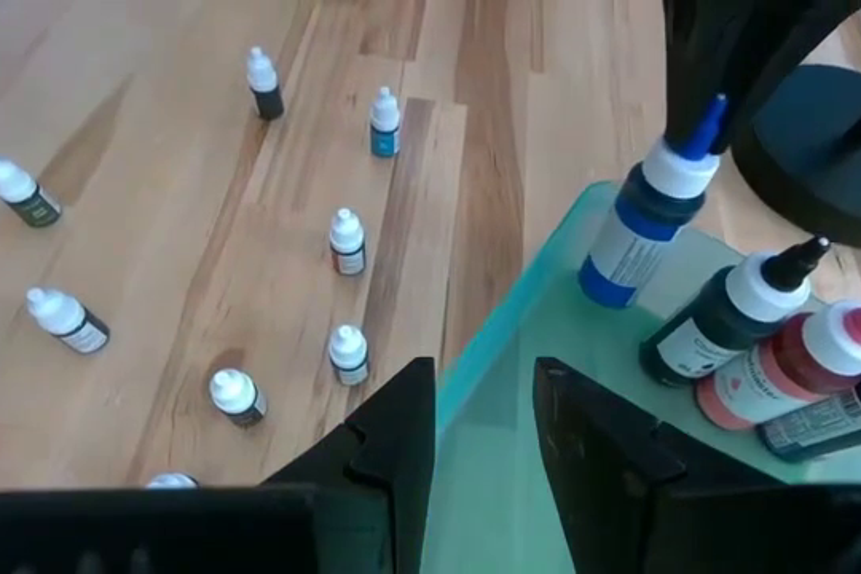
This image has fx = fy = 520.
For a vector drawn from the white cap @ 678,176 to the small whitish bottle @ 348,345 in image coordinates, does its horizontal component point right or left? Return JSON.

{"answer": "left"}

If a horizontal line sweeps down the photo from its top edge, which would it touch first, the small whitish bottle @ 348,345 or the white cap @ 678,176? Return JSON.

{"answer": "the white cap"}

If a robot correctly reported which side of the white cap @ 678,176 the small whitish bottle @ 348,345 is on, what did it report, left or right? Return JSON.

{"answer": "left"}

